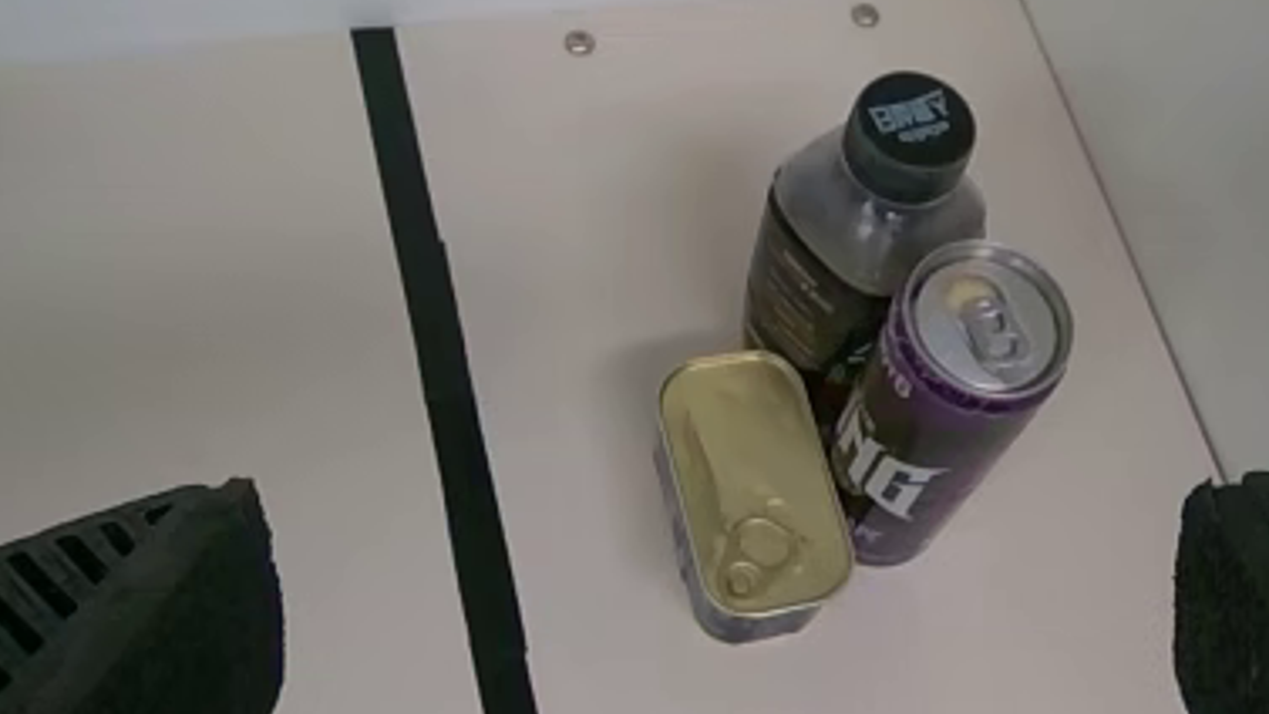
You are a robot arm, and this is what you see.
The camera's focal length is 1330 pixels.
How wide is the can near (967, 362), so I know how far to open the claw?
a) 0.08 meters
b) 0.05 meters
b)
